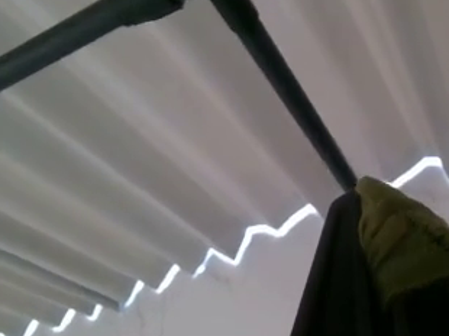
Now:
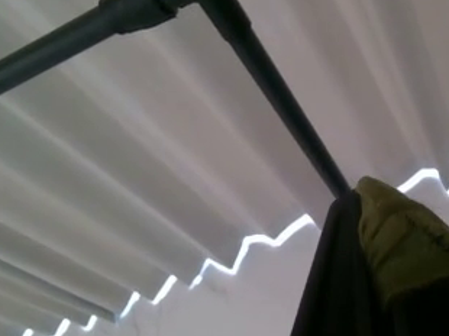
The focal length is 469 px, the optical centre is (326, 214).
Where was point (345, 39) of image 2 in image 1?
[348, 28]
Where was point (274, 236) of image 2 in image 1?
[277, 227]
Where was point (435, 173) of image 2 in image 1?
[438, 161]
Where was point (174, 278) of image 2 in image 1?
[177, 268]
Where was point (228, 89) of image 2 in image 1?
[230, 78]
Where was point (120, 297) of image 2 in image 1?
[125, 287]
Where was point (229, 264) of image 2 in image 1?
[232, 254]
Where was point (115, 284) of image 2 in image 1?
[119, 274]
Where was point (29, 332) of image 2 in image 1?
[35, 322]
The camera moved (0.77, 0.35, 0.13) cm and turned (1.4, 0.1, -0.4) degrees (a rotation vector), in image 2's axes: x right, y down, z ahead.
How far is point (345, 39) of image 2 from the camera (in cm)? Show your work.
Same point in image 1: (348, 28)
Lens distortion: small
Corrected for the turn = (348, 28) rotated by (-1.4, -0.1, 0.4) degrees = (348, 41)
Disparity in x = 348 - 345 = 3 px, too small to triangulate
Depth ~ 108.1 cm
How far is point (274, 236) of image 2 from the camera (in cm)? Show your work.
Same point in image 1: (277, 227)
Lens distortion: small
Corrected for the turn = (277, 227) rotated by (-1.4, -0.1, 0.4) degrees = (276, 238)
Disparity in x = 276 - 274 = 2 px, too small to triangulate
Depth ~ 162.0 cm
